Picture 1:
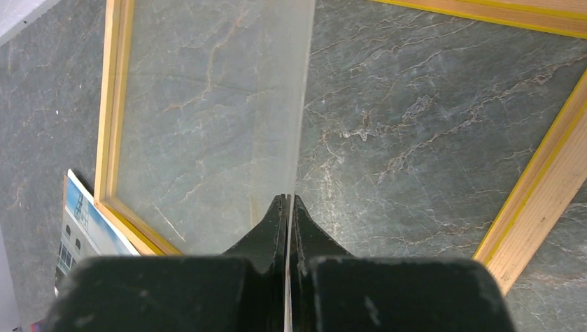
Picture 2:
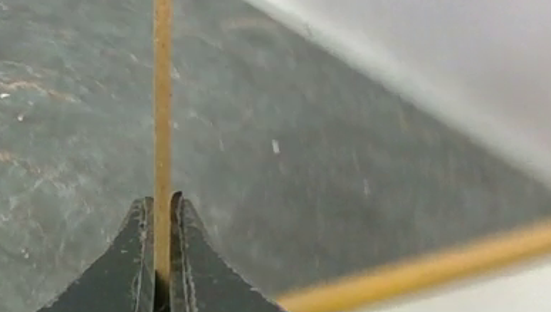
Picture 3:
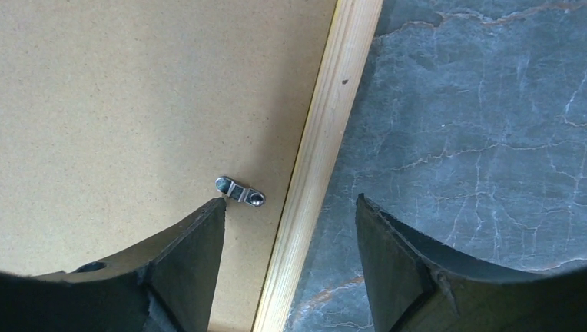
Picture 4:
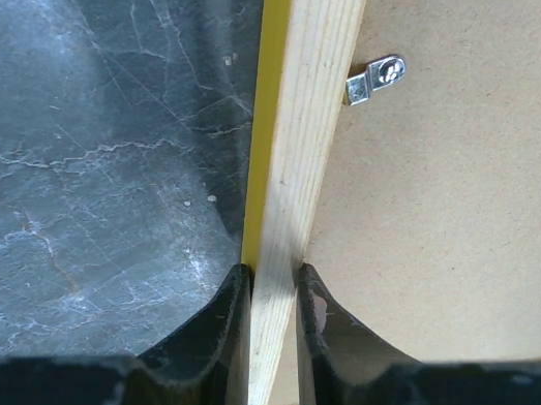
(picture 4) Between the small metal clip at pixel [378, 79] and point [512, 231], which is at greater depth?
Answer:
Point [512, 231]
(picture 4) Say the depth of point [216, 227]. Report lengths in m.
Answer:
0.146m
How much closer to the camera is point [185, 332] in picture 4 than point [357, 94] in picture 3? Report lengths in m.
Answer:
0.056m
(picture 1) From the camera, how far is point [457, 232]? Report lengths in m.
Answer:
0.192m
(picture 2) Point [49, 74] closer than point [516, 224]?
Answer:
Nope
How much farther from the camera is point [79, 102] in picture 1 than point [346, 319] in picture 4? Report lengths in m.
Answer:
0.346m
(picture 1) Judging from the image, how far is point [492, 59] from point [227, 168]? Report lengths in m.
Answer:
0.226m
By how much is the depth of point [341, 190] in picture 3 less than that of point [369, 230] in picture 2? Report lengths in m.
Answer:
0.417m
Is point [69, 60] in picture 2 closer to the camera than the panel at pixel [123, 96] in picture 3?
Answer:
Nope
